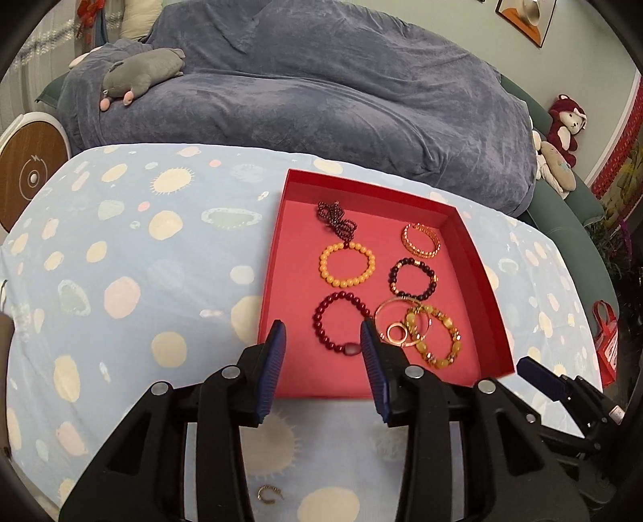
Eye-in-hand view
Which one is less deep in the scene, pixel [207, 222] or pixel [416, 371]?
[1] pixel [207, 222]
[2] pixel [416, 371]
[2] pixel [416, 371]
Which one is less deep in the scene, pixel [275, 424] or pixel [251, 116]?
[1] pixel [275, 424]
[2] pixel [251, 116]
[1] pixel [275, 424]
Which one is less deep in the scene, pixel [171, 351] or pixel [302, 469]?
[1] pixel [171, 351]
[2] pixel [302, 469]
[2] pixel [302, 469]
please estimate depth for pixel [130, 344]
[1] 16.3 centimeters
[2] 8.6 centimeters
[1] 16.3 centimeters
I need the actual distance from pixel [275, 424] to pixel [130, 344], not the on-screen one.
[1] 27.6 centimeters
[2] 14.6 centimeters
[2] 14.6 centimeters
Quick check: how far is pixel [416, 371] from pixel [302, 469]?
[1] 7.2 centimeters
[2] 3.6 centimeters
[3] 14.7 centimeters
[3] 14.7 centimeters
